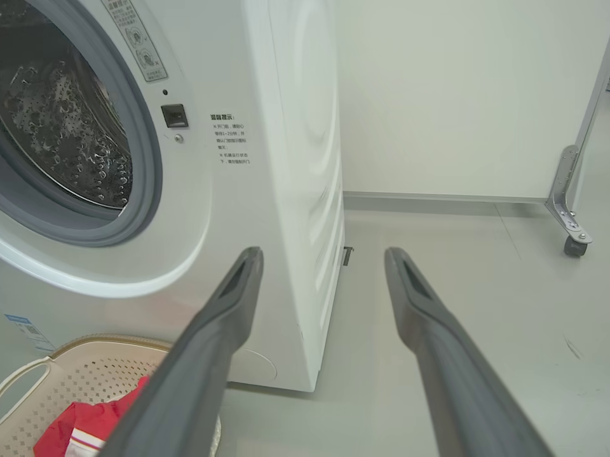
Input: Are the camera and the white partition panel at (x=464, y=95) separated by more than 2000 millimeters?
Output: no
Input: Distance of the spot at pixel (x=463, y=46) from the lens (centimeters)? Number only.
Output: 71.9
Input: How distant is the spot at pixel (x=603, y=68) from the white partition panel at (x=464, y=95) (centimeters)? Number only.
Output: 29.6
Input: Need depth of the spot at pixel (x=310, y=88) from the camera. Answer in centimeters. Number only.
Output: 42.5
